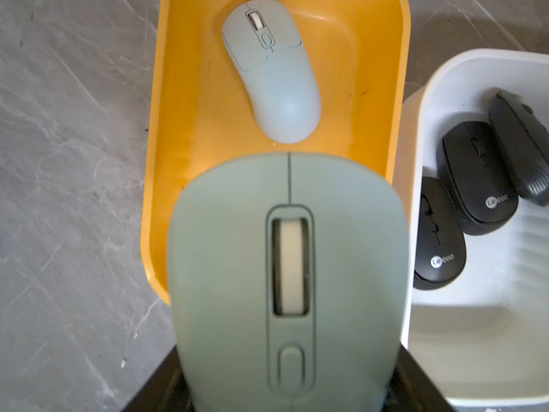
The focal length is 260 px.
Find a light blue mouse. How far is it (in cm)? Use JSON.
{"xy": [260, 33], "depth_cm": 20.1}
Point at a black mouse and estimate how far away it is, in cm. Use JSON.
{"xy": [473, 173], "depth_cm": 22.9}
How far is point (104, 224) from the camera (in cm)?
22.9
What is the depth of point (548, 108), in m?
0.233
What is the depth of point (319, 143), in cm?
24.2
